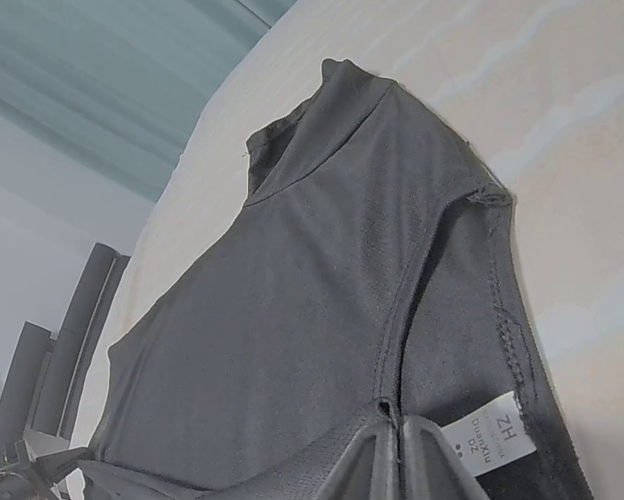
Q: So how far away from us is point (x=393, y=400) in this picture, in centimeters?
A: 12.9 centimeters
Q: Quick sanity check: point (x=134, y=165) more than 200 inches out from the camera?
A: no
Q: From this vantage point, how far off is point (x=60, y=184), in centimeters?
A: 217.6 centimeters
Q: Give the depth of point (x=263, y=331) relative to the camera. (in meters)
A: 0.230 meters
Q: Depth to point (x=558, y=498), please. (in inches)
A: 2.7 inches
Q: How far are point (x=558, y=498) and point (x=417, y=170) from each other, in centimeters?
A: 15.0 centimeters
